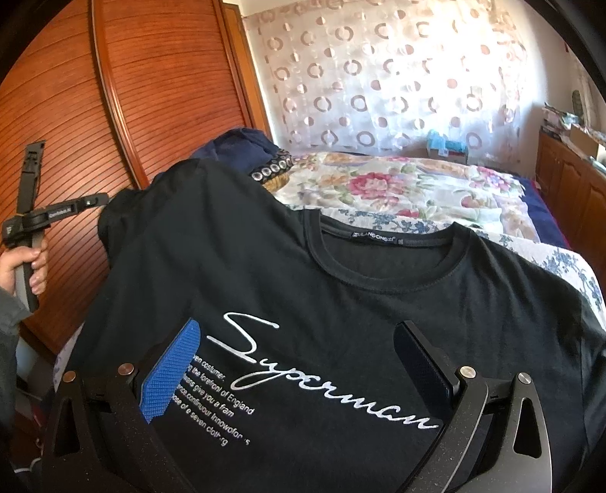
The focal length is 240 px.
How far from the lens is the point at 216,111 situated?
932 mm

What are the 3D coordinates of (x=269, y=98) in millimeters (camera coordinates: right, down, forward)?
(-298, -1381, 1871)

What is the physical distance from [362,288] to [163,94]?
1.00 m

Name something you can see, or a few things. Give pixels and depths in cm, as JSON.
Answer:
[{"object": "floral bedspread", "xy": [418, 190], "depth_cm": 88.4}, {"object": "black T-shirt", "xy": [341, 282], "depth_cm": 21.7}]

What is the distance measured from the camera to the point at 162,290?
21.6 cm

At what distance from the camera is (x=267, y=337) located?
0.614 ft

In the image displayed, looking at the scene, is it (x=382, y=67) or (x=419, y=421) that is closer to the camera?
(x=419, y=421)

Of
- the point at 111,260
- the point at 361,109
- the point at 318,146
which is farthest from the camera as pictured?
the point at 318,146

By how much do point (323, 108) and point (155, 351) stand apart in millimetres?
2094

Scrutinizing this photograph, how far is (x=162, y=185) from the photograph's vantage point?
263mm

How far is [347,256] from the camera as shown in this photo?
0.24 m

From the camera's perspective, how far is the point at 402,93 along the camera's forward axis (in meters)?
1.41

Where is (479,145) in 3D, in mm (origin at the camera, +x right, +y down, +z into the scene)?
(1376, -792, 1324)

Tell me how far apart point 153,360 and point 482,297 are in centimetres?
23.6

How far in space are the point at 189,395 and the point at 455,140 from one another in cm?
204.7

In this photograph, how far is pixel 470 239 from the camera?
20.8 cm

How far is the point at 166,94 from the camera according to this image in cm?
68.0
